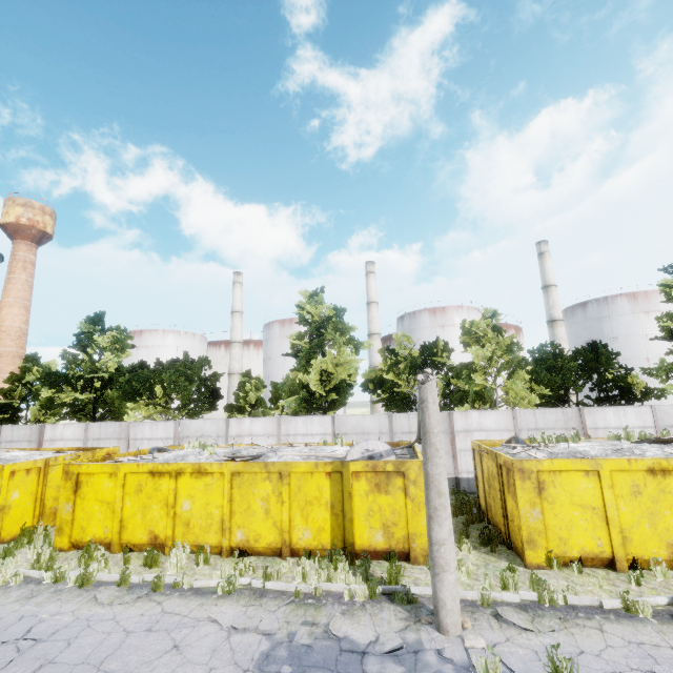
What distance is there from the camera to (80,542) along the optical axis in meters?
10.6

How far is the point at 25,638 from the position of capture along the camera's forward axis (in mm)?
6500

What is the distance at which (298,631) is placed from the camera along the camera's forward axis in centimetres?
648

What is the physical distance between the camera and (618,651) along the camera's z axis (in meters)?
5.69

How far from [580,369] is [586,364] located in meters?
0.81

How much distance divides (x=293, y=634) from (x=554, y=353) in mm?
21688

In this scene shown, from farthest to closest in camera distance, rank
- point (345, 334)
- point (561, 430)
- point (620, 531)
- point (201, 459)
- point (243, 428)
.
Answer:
point (345, 334) > point (243, 428) > point (561, 430) > point (201, 459) > point (620, 531)

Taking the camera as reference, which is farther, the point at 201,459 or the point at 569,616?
the point at 201,459

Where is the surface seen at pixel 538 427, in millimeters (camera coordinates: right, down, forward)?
(9432, 4238, 15680)

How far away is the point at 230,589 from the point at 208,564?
1.85 meters

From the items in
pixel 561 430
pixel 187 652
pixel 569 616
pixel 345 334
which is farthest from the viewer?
pixel 345 334

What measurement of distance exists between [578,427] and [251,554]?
584 inches

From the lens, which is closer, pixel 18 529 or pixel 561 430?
pixel 18 529

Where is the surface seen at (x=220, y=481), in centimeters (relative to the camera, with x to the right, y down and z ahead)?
(-355, 441, 1027)

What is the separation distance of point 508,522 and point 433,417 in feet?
18.4

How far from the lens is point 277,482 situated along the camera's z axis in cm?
999

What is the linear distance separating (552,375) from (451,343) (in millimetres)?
25364

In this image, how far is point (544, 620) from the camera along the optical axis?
649 centimetres

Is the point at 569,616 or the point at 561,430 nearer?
the point at 569,616

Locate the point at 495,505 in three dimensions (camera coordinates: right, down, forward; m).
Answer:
(5.14, 5.45, 10.87)

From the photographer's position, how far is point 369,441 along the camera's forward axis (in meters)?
11.2

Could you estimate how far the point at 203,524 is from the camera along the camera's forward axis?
33.2 feet

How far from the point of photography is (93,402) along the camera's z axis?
24.5m
